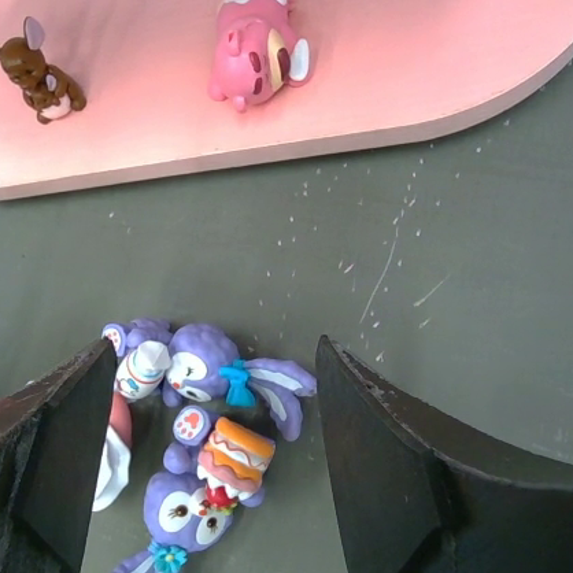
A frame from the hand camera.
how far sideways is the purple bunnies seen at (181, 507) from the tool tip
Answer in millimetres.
14 left
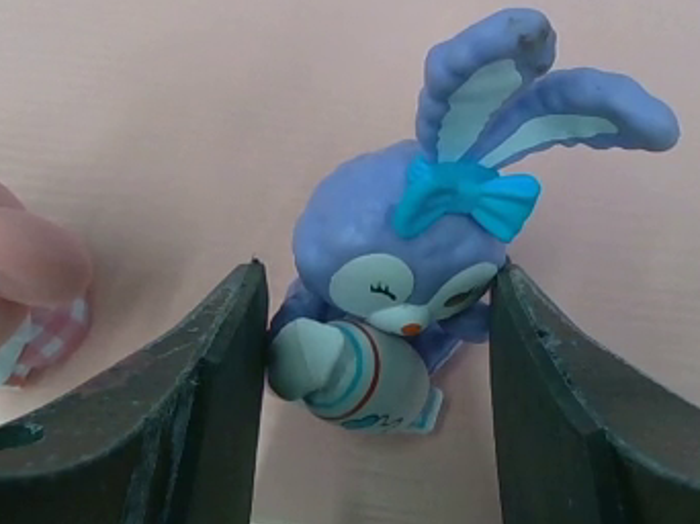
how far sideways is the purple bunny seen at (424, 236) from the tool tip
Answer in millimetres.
7 right
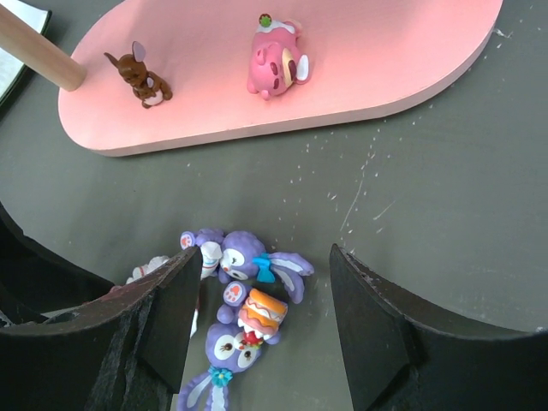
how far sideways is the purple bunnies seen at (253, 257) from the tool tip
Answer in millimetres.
10 left
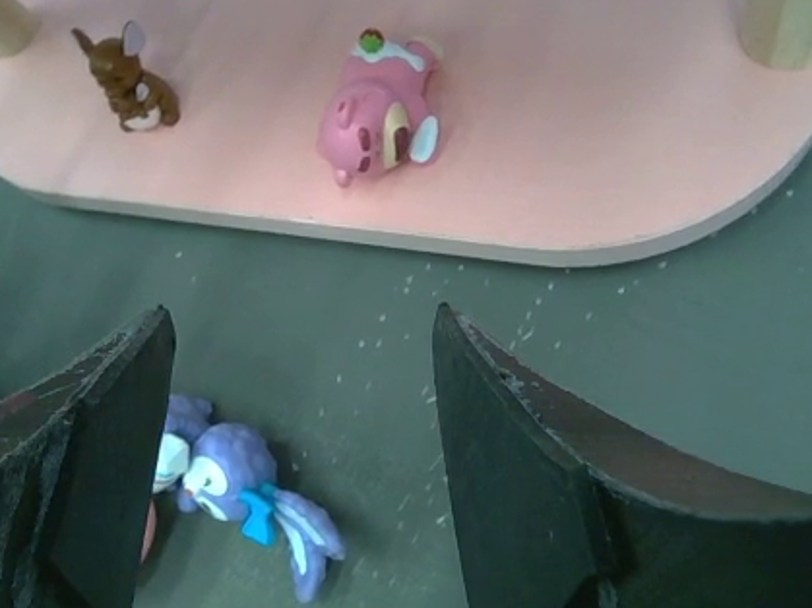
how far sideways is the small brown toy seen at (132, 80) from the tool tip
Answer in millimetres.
74 left
